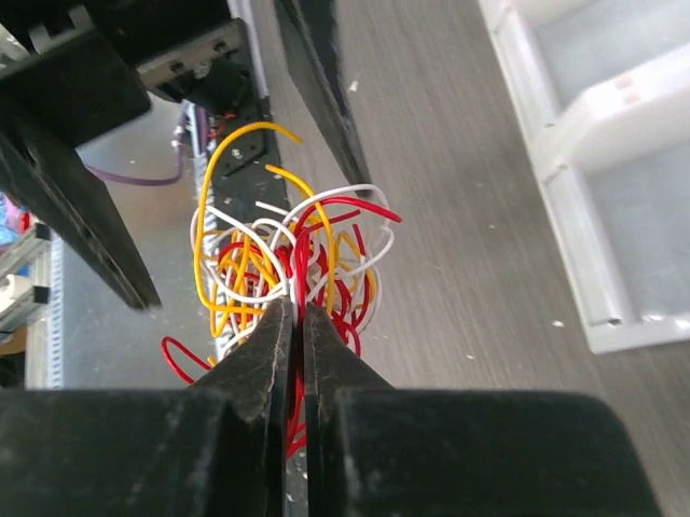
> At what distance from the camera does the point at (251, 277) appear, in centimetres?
about 16.0 centimetres
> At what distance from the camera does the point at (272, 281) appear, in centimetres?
about 15.2 centimetres
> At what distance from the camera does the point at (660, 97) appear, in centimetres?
about 23.4 centimetres
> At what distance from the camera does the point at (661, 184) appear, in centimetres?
about 29.4 centimetres
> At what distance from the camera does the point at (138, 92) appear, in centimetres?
about 17.6 centimetres
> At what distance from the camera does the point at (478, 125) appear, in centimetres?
about 36.8 centimetres
